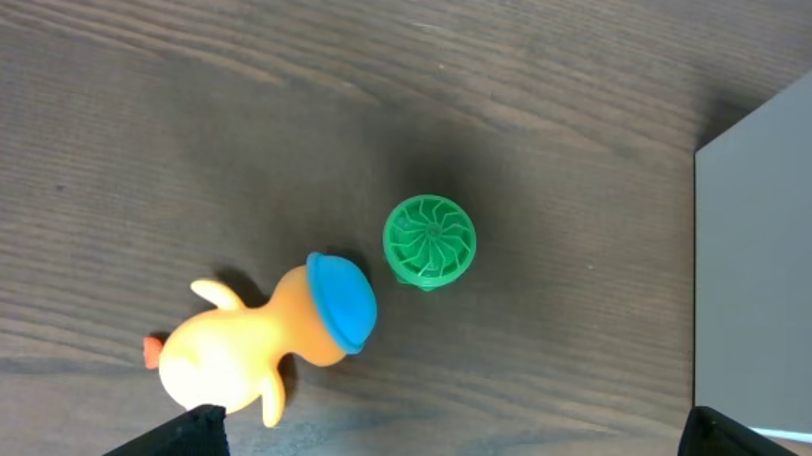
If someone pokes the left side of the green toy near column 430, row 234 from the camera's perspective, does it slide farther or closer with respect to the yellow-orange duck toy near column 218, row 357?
farther

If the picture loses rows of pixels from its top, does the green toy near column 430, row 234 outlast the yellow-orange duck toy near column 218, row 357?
no

